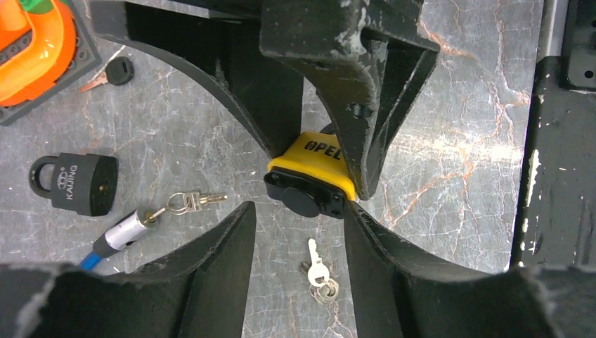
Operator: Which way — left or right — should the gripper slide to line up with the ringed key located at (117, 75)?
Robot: Left
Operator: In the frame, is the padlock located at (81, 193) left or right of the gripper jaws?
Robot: Left
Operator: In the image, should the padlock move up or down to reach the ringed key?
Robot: Up
